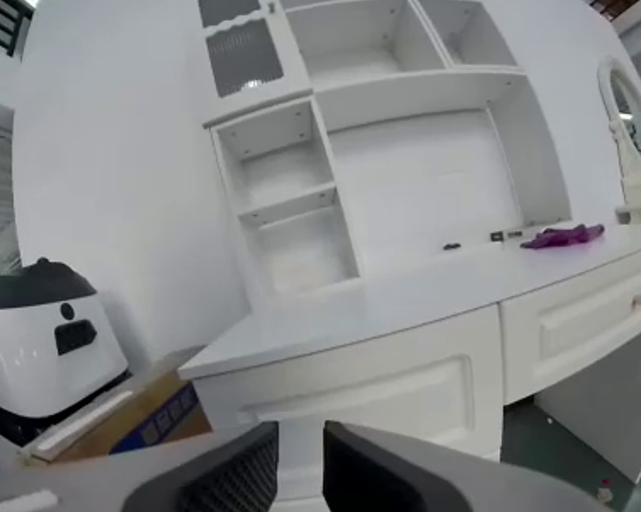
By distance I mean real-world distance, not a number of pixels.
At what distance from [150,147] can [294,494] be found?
3.682 ft

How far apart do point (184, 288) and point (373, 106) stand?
861 millimetres

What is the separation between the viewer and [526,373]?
10.27 inches

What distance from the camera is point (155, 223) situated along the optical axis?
0.84 m

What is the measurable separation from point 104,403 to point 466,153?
128.4cm

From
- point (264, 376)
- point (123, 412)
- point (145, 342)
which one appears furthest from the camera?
point (145, 342)

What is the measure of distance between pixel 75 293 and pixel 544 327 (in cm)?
109.6

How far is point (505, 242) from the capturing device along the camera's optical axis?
71.4 cm

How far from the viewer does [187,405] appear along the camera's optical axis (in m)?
0.53

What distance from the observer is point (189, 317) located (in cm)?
82.8

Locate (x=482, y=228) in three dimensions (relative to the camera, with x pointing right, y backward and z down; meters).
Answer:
(0.576, -0.848, -0.111)

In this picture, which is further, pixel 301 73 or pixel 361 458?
pixel 301 73

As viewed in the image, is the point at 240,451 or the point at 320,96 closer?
the point at 240,451

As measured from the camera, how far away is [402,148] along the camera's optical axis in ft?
2.83

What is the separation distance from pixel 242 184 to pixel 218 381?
639 mm

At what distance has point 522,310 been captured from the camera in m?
0.26

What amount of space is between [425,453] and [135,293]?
1066 millimetres

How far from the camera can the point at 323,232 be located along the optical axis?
855 mm

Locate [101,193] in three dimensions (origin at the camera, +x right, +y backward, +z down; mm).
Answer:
(-873, -845, -286)

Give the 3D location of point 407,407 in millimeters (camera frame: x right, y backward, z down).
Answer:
(106, -265, 178)

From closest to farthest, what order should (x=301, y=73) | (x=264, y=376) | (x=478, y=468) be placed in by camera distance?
(x=478, y=468)
(x=264, y=376)
(x=301, y=73)

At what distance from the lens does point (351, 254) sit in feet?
2.21

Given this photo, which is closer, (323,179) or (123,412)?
(123,412)
